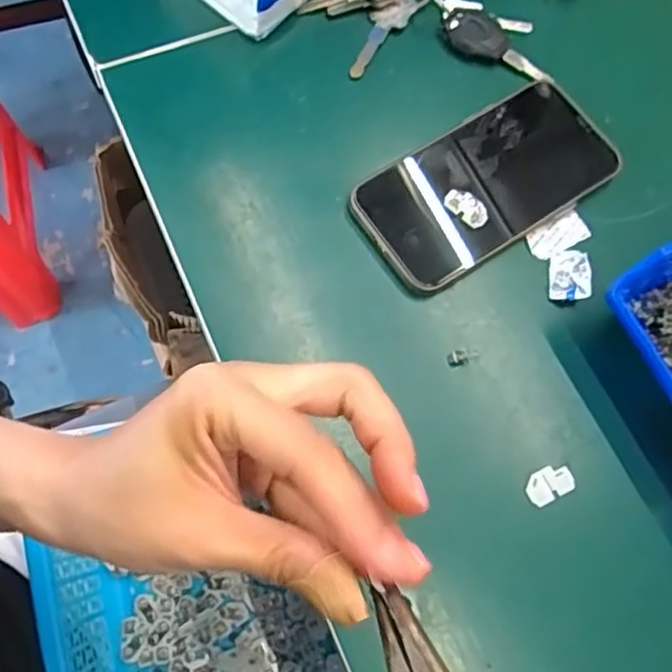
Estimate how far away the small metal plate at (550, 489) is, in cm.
34.8
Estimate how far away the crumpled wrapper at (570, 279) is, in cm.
37.8
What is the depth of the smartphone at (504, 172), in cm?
39.5
